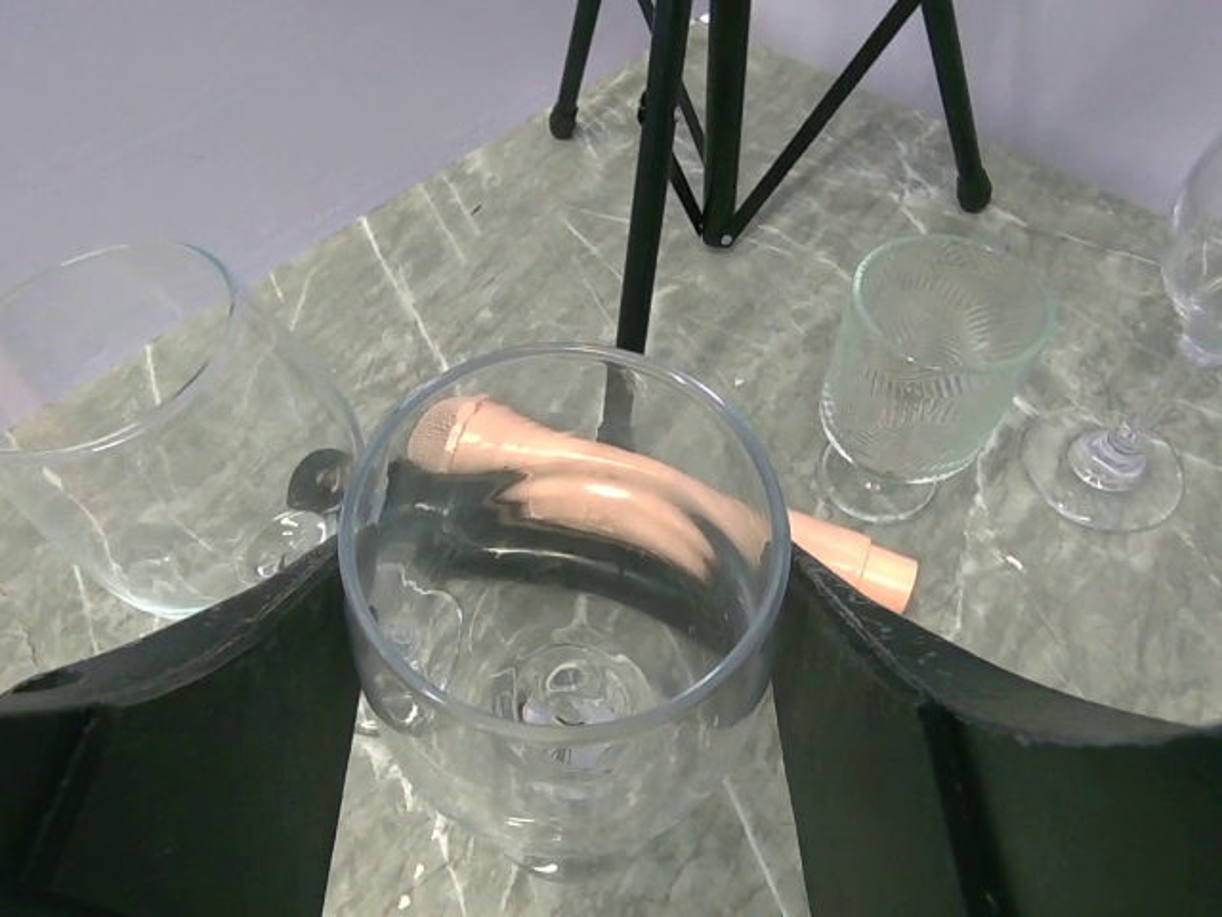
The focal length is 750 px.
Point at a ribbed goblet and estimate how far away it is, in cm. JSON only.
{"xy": [936, 373], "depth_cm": 25.1}
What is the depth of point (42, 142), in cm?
35.6
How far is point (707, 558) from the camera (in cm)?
16.2
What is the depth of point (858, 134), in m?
0.499
